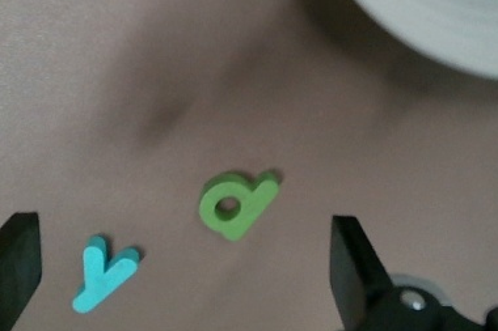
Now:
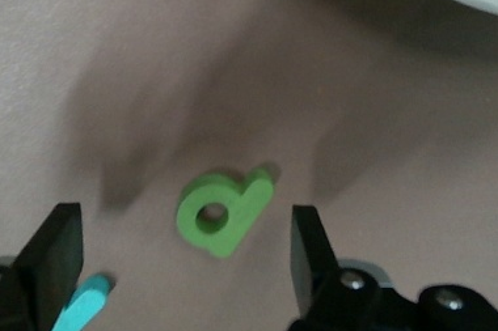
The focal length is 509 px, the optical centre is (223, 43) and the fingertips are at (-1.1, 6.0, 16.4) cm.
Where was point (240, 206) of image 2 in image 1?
[250, 201]
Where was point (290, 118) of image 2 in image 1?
[295, 133]
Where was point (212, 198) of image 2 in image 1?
[229, 192]
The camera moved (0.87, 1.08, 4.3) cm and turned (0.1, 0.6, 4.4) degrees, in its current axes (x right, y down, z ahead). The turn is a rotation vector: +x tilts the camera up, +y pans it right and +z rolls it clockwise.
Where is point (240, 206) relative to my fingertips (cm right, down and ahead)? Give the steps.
Match in image 1: (250, 201)
Lens distortion: small
Without the rotation = (250, 201) rotated by (-0.1, -0.6, -4.4) degrees = (257, 200)
Disparity in x = 257 - 240 = 17 px
Pixels from centre = 257 - 223 = 34 px
Depth = (focal length * move right - pixels from centre * move ahead) / disparity = (509 * 0.87 - 34 * 4.3) / 17 = (442.83 - 146.2) / 17 = 296.63 / 17 = 17.4 cm
Right of the camera = (x - centre x) * depth / focal length = (240 - 223) * 17.4 / 509 = 0.6 cm
Down from the camera = (y - centre y) * depth / focal length = (206 - 43) * 17.4 / 509 = 5.6 cm
Offset = (right, down, depth) - fingertips = (0.6, 5.6, 17.4) - (-1.1, 6.0, 16.4) = (1.7, -0.4, 1.0) cm
Between the fingers? maybe
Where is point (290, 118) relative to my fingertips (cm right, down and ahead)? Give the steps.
Match in image 1: (295, 133)
Lens distortion: small, but the point shifts too little to triangulate reliably
Depth by eye ~ 16.9 cm
Right of the camera = (x - centre x) * depth / focal length = (290 - 223) * 16.9 / 509 = 2.2 cm
Down from the camera = (y - centre y) * depth / focal length = (118 - 43) * 16.9 / 509 = 2.5 cm
Offset = (right, down, depth) - fingertips = (2.2, 2.5, 16.9) - (-1.1, 6.0, 16.4) = (3.3, -3.5, 0.5) cm
Between the fingers? no
